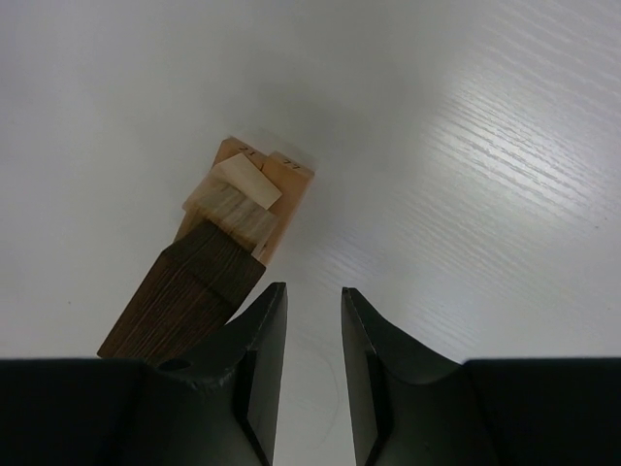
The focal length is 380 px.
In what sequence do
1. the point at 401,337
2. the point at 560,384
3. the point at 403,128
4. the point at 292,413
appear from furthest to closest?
the point at 292,413 > the point at 403,128 > the point at 401,337 > the point at 560,384

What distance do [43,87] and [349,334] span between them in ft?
0.75

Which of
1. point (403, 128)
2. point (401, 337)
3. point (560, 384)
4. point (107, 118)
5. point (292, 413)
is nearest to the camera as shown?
point (560, 384)

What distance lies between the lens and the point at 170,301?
0.13 metres

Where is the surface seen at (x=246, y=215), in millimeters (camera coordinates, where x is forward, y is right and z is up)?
(155, -29, 9)

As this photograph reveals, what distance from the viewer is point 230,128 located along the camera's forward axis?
20.4 cm

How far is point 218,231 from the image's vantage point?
141mm

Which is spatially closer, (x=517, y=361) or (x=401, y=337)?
(x=517, y=361)

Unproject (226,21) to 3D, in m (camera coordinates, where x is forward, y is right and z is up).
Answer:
(0.184, -0.044, 0.105)

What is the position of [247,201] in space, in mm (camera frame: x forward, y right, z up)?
(165, -30, 16)

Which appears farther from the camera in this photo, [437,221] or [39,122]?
[39,122]

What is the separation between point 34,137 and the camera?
232mm

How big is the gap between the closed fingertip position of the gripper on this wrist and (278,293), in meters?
0.02

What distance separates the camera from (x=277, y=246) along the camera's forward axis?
0.22 meters

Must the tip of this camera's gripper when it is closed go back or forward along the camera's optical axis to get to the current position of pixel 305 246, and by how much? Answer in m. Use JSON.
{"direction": "forward", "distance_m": 0.072}

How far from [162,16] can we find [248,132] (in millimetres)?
70

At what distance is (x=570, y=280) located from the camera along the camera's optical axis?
0.643 feet

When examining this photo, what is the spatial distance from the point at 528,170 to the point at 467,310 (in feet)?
0.27

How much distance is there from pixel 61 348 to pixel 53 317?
2.9cm

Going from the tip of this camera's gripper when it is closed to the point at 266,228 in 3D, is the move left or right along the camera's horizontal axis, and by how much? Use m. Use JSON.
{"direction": "left", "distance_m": 0.018}

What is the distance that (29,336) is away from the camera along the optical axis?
0.30m

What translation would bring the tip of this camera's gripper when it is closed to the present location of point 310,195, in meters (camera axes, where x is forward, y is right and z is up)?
(0.060, -0.001, 0.045)

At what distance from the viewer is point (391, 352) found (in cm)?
8.0

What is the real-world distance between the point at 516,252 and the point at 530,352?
0.06m

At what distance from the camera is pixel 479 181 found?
18.7cm

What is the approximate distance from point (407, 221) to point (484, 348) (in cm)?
9.0
